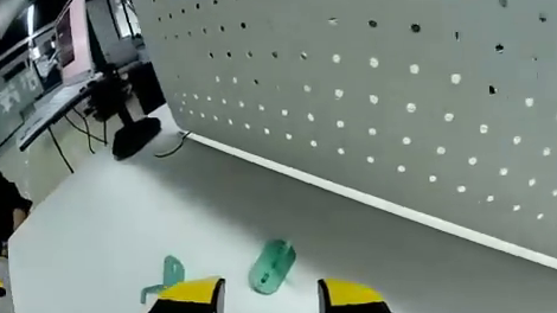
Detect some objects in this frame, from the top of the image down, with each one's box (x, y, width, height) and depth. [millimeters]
small green plastic object: [249, 239, 47, 56]; 175 mm
small green plastic object: [140, 255, 45, 50]; 172 mm

